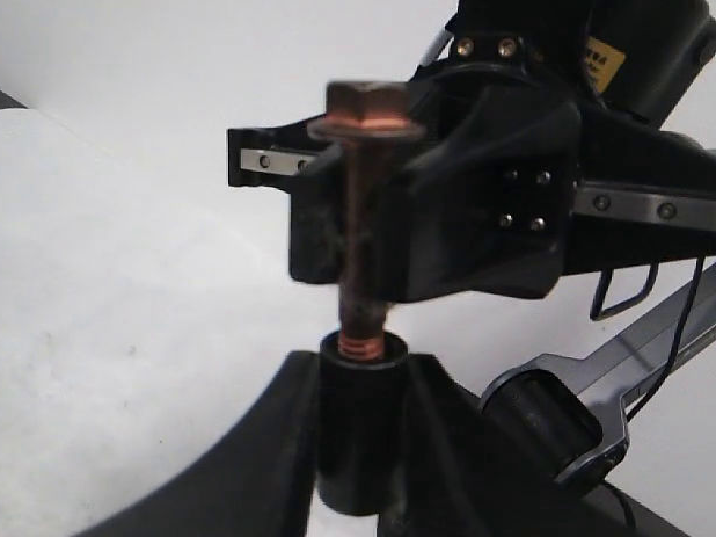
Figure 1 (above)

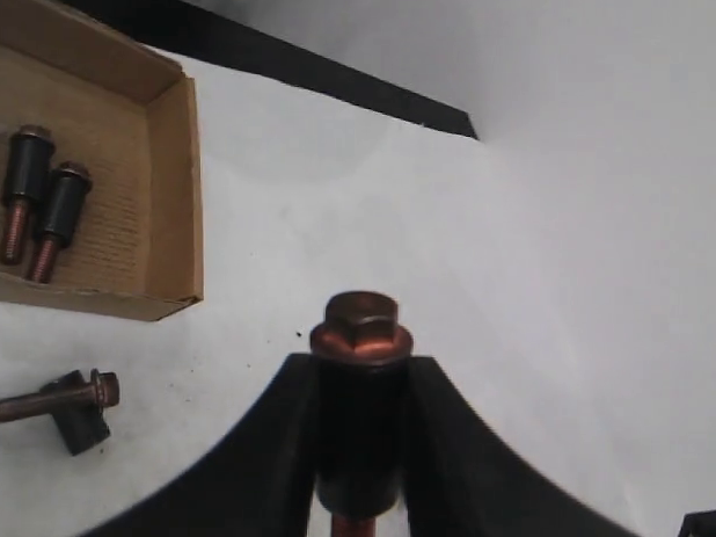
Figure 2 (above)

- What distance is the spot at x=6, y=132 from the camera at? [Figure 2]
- About 29.4 centimetres.
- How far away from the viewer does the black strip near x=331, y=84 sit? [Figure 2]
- About 56.4 centimetres.
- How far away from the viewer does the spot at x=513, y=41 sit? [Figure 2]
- About 77.0 centimetres.
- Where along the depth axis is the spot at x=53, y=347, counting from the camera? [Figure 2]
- About 27.4 centimetres.
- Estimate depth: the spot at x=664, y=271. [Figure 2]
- About 66.5 centimetres.
